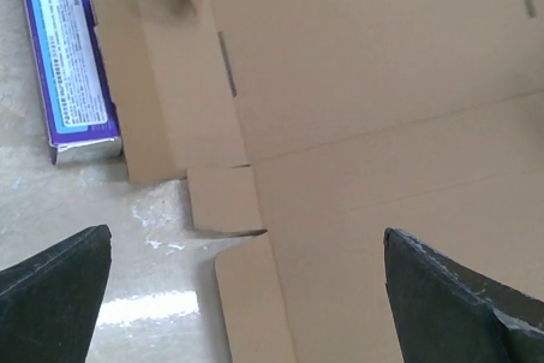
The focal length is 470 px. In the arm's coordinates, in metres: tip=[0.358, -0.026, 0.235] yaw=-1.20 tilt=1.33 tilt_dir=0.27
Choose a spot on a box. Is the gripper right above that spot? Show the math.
Box: pixel (360, 37)
Spot straight below the gripper: (135, 325)
Error right in the image ≈ 0.141 m
Error up in the image ≈ 0.224 m
Image right, in the arm's axes = (cos(yaw), sin(yaw)) = (cos(-1.20), sin(-1.20)) = (0.362, -0.932)
Image up, in the arm's axes = (-sin(yaw), cos(yaw)) = (0.932, 0.362)
Move = error right × image right + error up × image up = 0.141 × (0.362, -0.932) + 0.224 × (0.932, 0.362) = (0.260, -0.050) m
Target = tip + move = (0.358, -0.026) + (0.260, -0.050) = (0.618, -0.076) m
Length of the move = √(0.260² + (-0.050)²) = 0.265 m
Lined up (within 0.02 m)? 0.265 ≥ 0.02, so no
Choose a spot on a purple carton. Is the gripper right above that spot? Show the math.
Purple carton: pixel (83, 128)
Spot straight below the gripper: (135, 325)
Error right in the image ≈ -0.059 m
Error up in the image ≈ 0.125 m
Image right, in the arm's axes = (cos(yaw), sin(yaw)) = (cos(-1.20), sin(-1.20)) = (0.362, -0.932)
Image up, in the arm's axes = (-sin(yaw), cos(yaw)) = (0.932, 0.362)
Move = error right × image right + error up × image up = -0.059 × (0.362, -0.932) + 0.125 × (0.932, 0.362) = (0.095, 0.100) m
Target = tip + move = (0.358, -0.026) + (0.095, 0.100) = (0.453, 0.074) m
Length of the move = √(0.095² + 0.100²) = 0.138 m
Lined up (within 0.02 m)? 0.138 ≥ 0.02, so no
